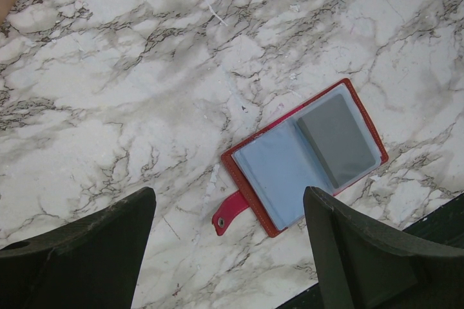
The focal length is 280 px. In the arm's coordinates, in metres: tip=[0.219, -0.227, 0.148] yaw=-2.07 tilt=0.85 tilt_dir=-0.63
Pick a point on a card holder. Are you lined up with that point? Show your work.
Card holder: at (318, 148)
Spot straight below the gripper: (216, 171)
Gap right in the image ≈ 0.103 m
Gap up in the image ≈ 0.023 m
Image right, in the arm's axes = (cos(yaw), sin(yaw)) = (cos(-2.07), sin(-2.07)) = (-0.479, -0.878)
Image up, in the arm's axes = (-sin(yaw), cos(yaw)) = (0.878, -0.479)
Move = gap right × image right + gap up × image up = 0.103 × (-0.479, -0.878) + 0.023 × (0.878, -0.479) = (-0.029, -0.101) m
New position = tip + move = (0.219, -0.227) + (-0.029, -0.101) = (0.190, -0.328) m
Distance to move = √((-0.029)² + (-0.101)²) = 0.105 m
Lined up (within 0.02 m)? 0.105 ≥ 0.02, so no
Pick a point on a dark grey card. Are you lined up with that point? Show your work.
Dark grey card: at (327, 125)
Spot straight below the gripper: (216, 171)
Gap right in the image ≈ 0.112 m
Gap up in the image ≈ 0.047 m
Image right, in the arm's axes = (cos(yaw), sin(yaw)) = (cos(-2.07), sin(-2.07)) = (-0.479, -0.878)
Image up, in the arm's axes = (-sin(yaw), cos(yaw)) = (0.878, -0.479)
Move = gap right × image right + gap up × image up = 0.112 × (-0.479, -0.878) + 0.047 × (0.878, -0.479) = (-0.012, -0.121) m
New position = tip + move = (0.219, -0.227) + (-0.012, -0.121) = (0.207, -0.348) m
Distance to move = √((-0.012)² + (-0.121)²) = 0.122 m
Lined up (within 0.02 m)? 0.122 ≥ 0.02, so no
